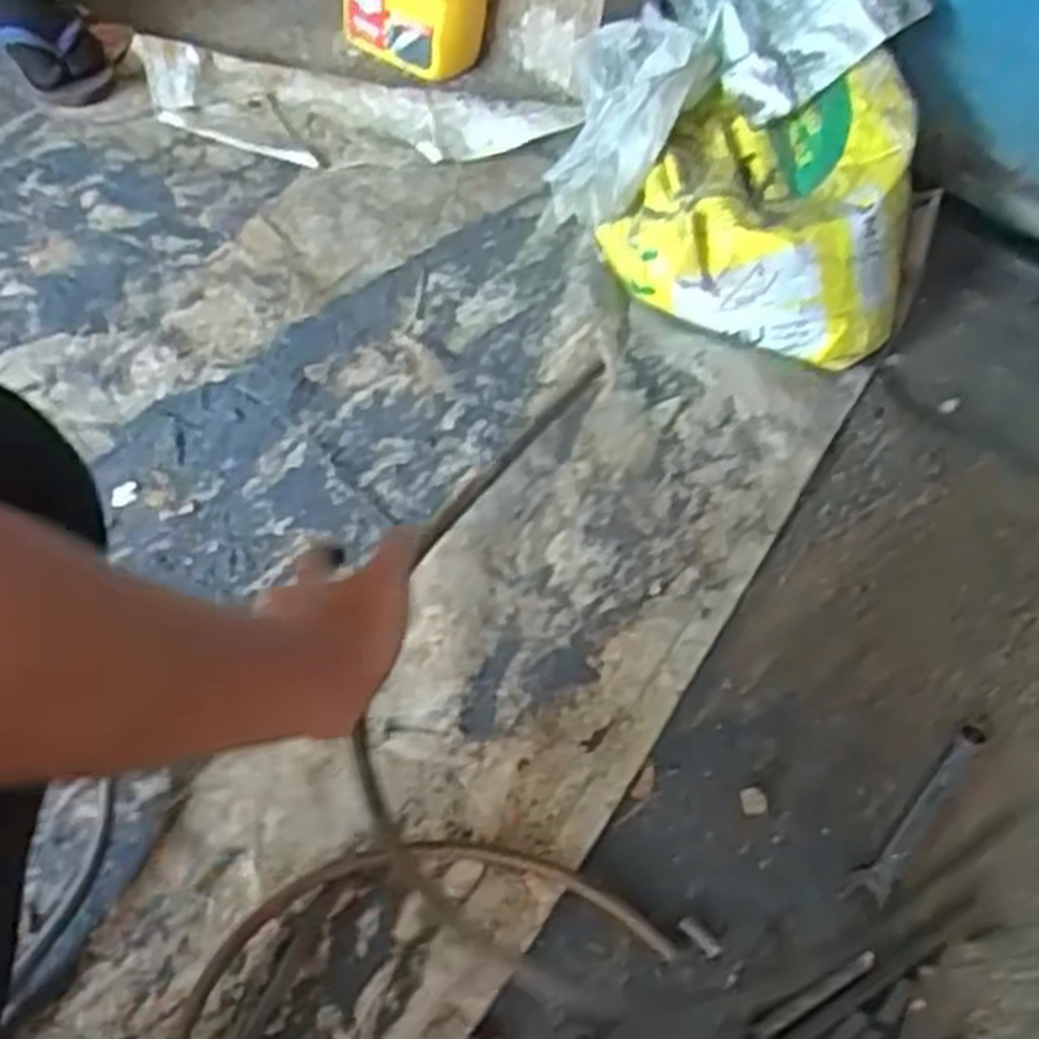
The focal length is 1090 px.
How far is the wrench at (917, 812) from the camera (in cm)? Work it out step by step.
Edge pixels: (976, 726), (865, 893)
Actual size across the line of sight ≈ 14.6 cm
Size in the image = √((976 - 865)² + (893 - 726)²) = 201 px
Depth = focal length × actual size / size in the image = 1090 × 14.6 / 201 = 79.2 cm
